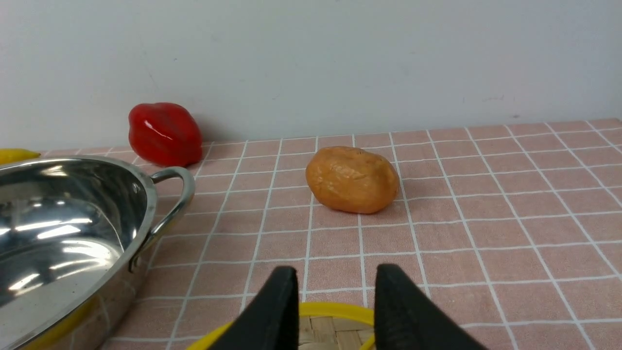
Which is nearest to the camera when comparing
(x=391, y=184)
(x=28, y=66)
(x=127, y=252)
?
(x=127, y=252)

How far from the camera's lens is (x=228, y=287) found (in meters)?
0.344

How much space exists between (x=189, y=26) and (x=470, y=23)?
30.2cm

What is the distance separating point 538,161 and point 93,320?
40.1 centimetres

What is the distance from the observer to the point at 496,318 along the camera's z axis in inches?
11.29

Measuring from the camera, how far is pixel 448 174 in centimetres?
43.7

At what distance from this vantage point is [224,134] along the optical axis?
1.877ft

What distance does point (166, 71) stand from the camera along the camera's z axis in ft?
1.721

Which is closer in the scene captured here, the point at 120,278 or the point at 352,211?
the point at 120,278

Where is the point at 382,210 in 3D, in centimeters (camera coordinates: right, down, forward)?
(5.6, 2.5, 40.1)

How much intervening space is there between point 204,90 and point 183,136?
0.073m

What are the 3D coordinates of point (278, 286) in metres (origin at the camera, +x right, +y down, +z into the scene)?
(-0.009, 0.024, 0.101)

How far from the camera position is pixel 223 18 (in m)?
0.479

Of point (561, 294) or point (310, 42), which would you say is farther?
point (310, 42)

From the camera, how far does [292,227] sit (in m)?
0.399

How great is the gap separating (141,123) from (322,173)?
0.229 m

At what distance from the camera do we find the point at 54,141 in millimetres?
603

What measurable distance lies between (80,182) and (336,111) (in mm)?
289

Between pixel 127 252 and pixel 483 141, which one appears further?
pixel 483 141

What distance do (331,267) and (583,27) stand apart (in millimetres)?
362

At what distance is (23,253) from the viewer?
0.371 meters

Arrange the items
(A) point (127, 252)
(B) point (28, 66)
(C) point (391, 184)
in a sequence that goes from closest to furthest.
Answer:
(A) point (127, 252), (C) point (391, 184), (B) point (28, 66)

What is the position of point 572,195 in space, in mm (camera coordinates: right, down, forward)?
(216, 11, 380)
